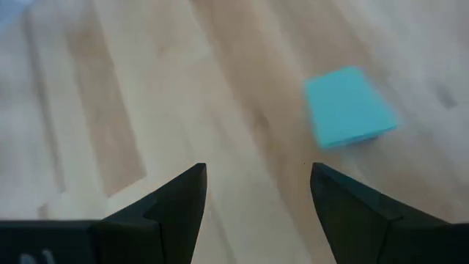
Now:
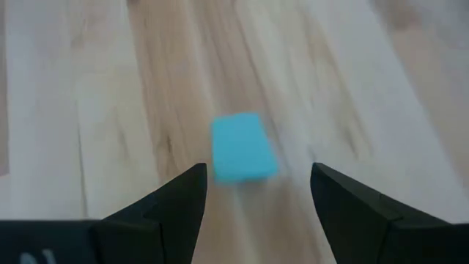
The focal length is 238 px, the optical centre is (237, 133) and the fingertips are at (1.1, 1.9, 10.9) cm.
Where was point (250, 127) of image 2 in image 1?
[350, 82]
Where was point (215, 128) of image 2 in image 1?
[309, 94]
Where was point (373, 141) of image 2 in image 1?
out of view
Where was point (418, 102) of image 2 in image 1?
out of view
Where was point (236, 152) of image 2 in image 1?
[341, 111]
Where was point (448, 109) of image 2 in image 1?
out of view
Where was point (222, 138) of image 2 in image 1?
[320, 101]
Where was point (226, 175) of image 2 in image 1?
[330, 141]
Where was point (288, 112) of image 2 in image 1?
[394, 53]
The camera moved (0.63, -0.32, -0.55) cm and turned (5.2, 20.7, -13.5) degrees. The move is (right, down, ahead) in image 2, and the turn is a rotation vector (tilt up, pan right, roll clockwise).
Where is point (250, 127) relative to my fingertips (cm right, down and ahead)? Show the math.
Match in image 1: (350, 82)
Lens distortion: small
Without the rotation = (350, 82) rotated by (-5.2, -20.7, 13.5) degrees = (262, 123)
Disparity in x = 262 - 250 = 12 px
Pixels from centre = 262 - 237 = 25 px
Depth = (focal length × move right - pixels from centre × move ahead) / disparity = (238 × 0.63 - 25 × (-0.55)) / 12 = (149.94 - (-13.75)) / 12 = 163.69 / 12 = 13.6 cm
Right of the camera = (x - centre x) × depth / focal length = (250 - 237) × 13.6 / 238 = 0.7 cm
Down from the camera = (y - centre y) × depth / focal length = (127 - 133) × 13.6 / 238 = -0.3 cm
Offset = (right, down, depth) - fingertips = (0.7, -0.3, 13.6) - (1.1, 1.9, 10.9) = (-0.4, -2.2, 2.7) cm
Would closing now pinch that exact spot? no
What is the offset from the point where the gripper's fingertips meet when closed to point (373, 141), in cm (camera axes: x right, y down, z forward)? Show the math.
Match in image 1: out of view, so can't triangulate
Estimated depth ≈ 15.0 cm
Right of the camera = (x - centre x) × depth / focal length = (373 - 237) × 15.0 / 238 = 8.6 cm
Down from the camera = (y - centre y) × depth / focal length = (141 - 133) × 15.0 / 238 = 0.5 cm
Offset = (right, down, depth) - fingertips = (8.6, 0.5, 15.0) - (1.1, 1.9, 10.9) = (7.5, -1.4, 4.1) cm
Would closing now pinch that exact spot? no
